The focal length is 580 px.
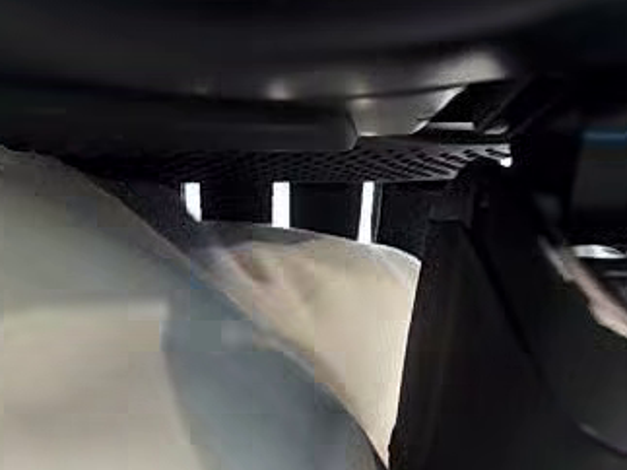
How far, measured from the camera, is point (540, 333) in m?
0.048

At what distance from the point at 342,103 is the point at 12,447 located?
0.049 meters

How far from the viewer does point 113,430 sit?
0.059 metres

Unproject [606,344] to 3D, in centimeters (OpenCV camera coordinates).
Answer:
(2.2, 0.8, 4.5)

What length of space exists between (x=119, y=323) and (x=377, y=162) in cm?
4.3

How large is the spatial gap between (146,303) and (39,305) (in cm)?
1.2

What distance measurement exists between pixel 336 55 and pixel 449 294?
0.025m

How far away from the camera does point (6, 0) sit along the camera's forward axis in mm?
49

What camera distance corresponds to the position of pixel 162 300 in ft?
0.230

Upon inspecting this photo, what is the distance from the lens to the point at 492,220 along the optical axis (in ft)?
0.179

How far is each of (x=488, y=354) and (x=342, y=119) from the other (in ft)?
0.096

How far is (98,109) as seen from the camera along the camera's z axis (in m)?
0.061

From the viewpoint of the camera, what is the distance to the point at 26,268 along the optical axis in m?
0.065

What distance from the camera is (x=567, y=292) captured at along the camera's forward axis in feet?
0.152

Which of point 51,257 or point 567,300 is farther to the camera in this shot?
point 51,257

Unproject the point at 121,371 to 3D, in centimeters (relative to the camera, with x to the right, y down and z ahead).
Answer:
(-2.2, 1.6, 6.4)

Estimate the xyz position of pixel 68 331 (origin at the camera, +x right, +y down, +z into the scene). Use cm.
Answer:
(-2.8, 1.1, 6.3)

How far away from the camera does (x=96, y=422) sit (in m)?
0.060
